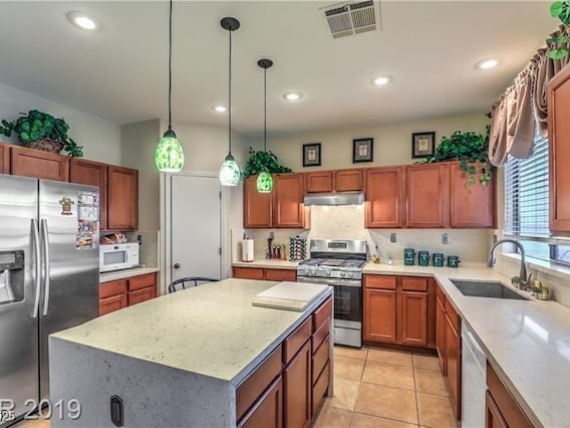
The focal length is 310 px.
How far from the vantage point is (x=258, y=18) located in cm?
194

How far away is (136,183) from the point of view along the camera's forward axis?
12.8ft

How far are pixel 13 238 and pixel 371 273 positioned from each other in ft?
10.9

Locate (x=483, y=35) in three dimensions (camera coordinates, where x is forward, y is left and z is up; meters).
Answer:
(2.12, -1.37, 1.23)

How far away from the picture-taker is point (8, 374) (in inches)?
87.0

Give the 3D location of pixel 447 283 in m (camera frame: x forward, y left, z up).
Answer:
(2.77, -1.46, -0.63)

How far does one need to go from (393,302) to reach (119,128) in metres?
4.08

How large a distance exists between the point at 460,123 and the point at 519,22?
6.21 ft

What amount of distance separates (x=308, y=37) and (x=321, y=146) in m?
2.33

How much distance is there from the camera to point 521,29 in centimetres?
206

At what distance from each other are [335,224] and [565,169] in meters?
2.94

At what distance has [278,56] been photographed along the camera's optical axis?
2.39 m

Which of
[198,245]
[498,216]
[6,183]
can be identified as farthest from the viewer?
[198,245]

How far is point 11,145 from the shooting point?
2.62 m

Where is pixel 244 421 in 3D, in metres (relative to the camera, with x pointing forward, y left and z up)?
(1.22, 0.16, -0.83)

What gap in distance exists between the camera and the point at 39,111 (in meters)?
3.13

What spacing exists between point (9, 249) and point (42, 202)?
0.42 metres

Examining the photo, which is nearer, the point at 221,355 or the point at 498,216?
the point at 221,355

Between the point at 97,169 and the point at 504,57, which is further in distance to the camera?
the point at 97,169

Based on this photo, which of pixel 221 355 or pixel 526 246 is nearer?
pixel 221 355

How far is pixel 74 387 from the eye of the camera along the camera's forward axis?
1411mm

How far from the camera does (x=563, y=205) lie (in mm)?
1449

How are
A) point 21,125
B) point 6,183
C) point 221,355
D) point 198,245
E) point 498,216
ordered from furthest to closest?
1. point 198,245
2. point 498,216
3. point 21,125
4. point 6,183
5. point 221,355
